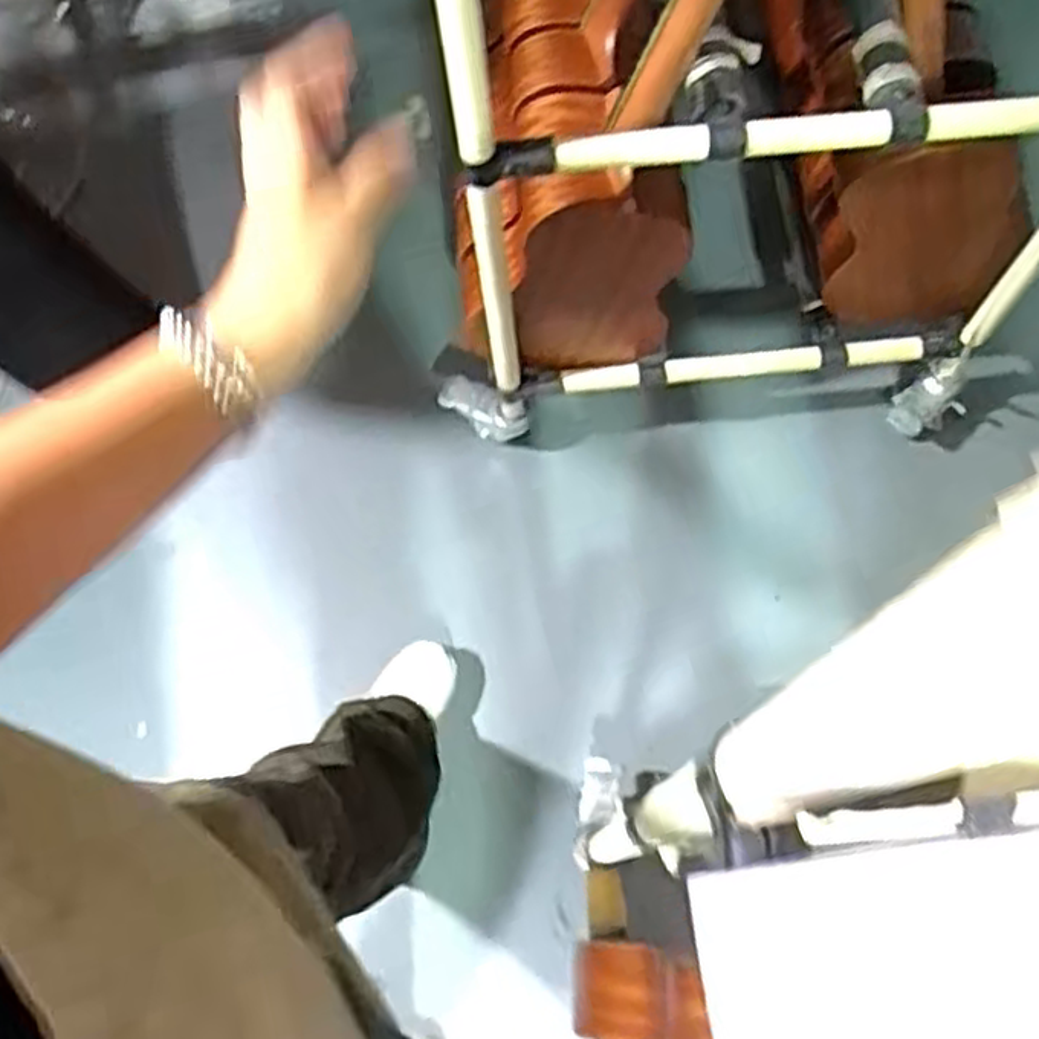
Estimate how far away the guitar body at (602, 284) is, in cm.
106.2
